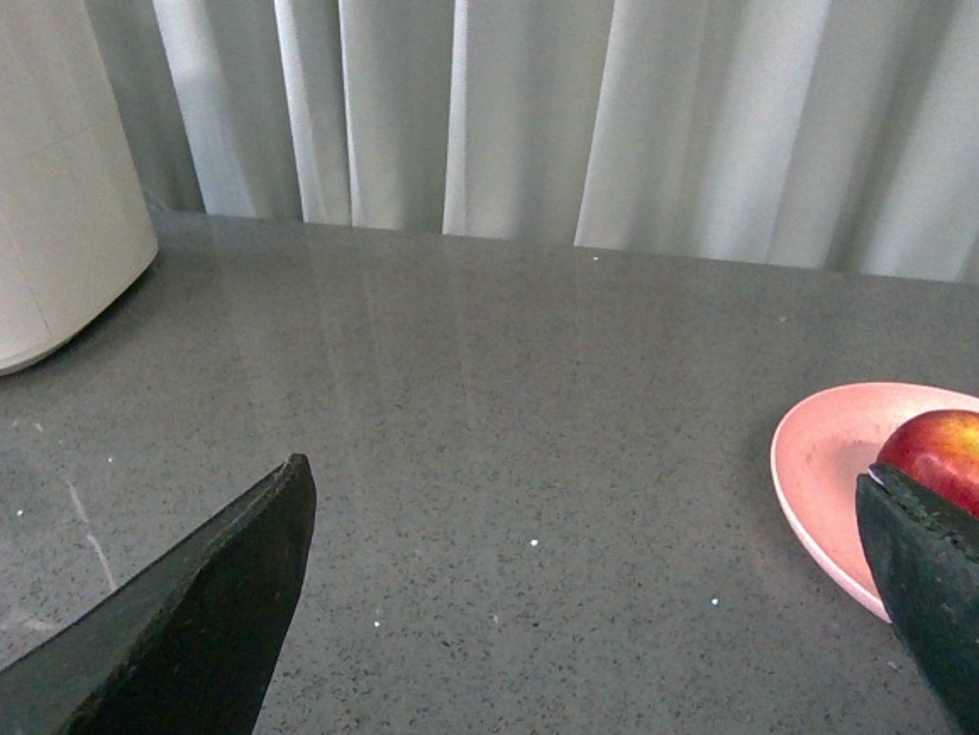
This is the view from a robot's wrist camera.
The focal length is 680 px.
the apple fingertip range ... 35.1 centimeters
